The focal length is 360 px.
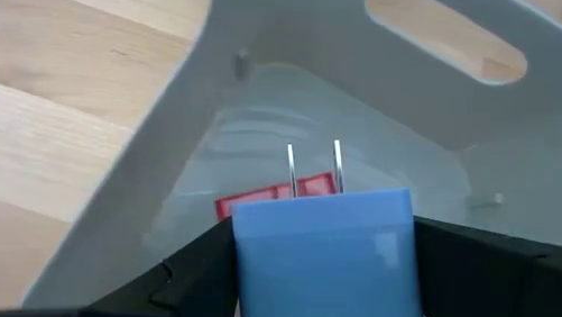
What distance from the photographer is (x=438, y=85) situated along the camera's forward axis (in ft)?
0.465

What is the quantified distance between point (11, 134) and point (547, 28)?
0.199 m

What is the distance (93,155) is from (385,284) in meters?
0.132

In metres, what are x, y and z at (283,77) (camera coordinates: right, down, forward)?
(0.001, -0.038, 0.172)

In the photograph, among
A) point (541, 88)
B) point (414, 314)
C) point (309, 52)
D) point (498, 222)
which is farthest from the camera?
point (309, 52)

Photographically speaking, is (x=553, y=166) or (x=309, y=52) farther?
(x=309, y=52)

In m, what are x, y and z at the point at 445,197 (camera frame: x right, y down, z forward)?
(0.076, 0.018, 0.164)

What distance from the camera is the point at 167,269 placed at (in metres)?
0.071

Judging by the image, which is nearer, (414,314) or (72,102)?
(414,314)

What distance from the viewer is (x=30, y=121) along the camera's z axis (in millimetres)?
158

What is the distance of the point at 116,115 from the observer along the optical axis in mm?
163

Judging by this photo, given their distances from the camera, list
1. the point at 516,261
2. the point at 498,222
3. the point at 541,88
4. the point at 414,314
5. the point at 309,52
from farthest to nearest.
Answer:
the point at 309,52 → the point at 498,222 → the point at 541,88 → the point at 414,314 → the point at 516,261

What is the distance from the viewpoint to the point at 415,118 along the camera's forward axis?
0.161 m

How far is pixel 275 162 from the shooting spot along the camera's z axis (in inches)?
6.42

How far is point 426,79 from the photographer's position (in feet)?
0.468

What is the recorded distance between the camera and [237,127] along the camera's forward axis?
0.539 feet

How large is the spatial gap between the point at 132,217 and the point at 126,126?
0.041 m

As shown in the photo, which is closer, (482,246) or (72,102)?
(482,246)

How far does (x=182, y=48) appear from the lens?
0.567 ft

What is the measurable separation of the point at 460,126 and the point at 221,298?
120mm

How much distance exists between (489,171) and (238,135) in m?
0.107

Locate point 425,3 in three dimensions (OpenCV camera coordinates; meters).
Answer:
(0.077, -0.082, 0.193)

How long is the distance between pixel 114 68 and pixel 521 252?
0.550 ft
